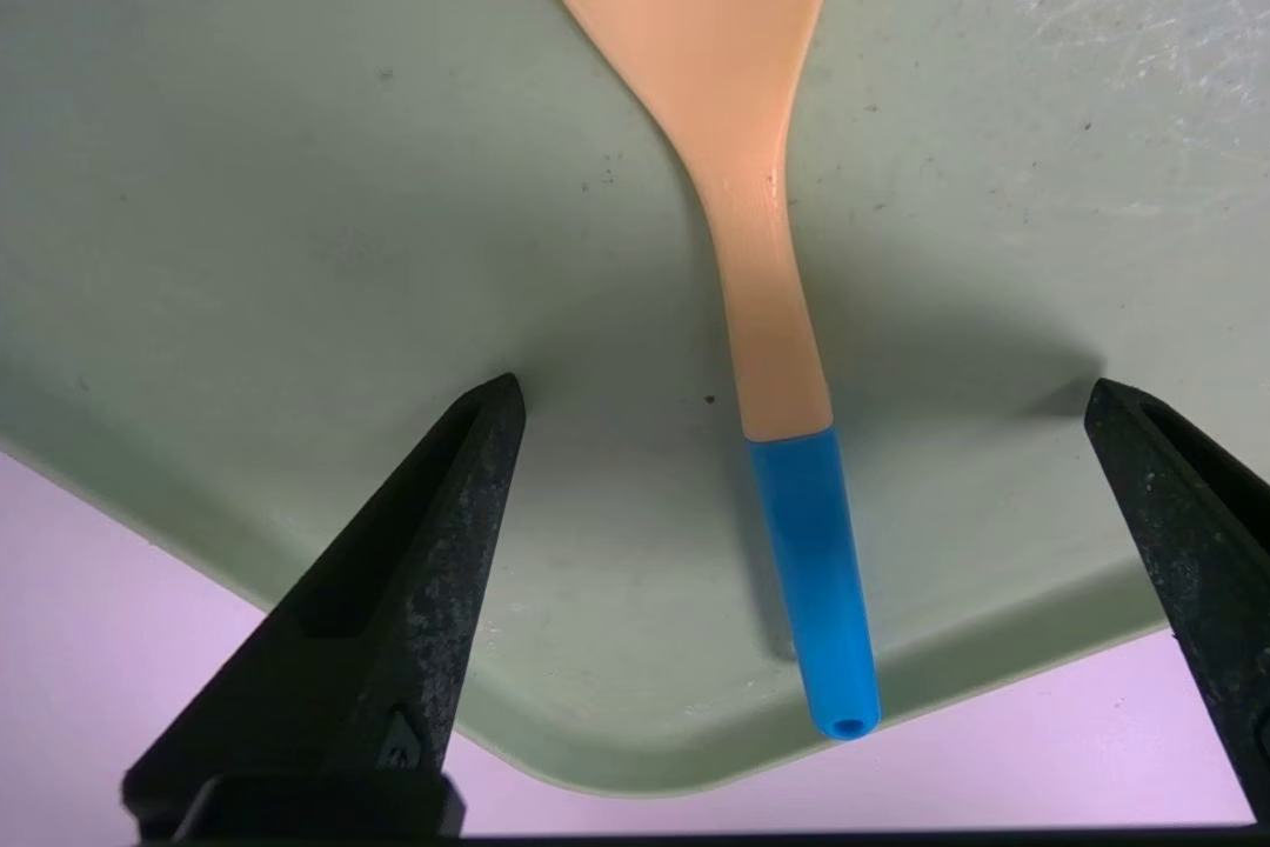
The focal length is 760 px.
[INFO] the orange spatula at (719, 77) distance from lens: 9.0 cm
